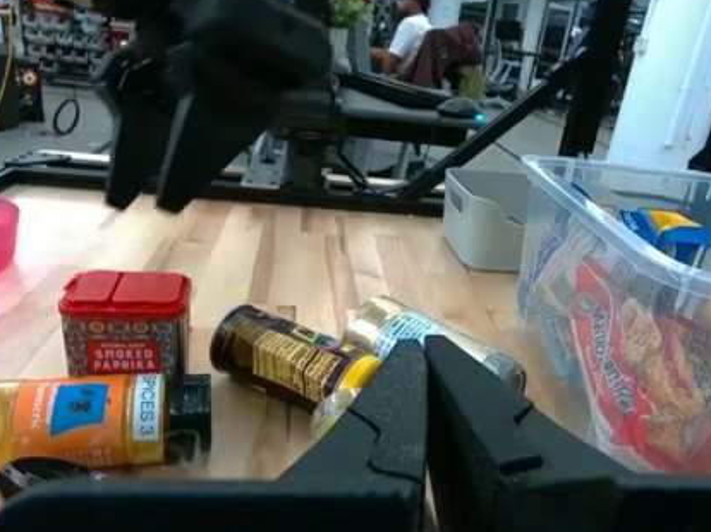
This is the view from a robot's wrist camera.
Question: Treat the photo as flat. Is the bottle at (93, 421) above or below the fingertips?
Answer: below

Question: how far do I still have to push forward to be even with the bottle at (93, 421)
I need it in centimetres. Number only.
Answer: 13.2

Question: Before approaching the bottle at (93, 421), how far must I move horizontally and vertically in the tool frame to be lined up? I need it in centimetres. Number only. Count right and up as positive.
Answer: [-14.5, -11.1]

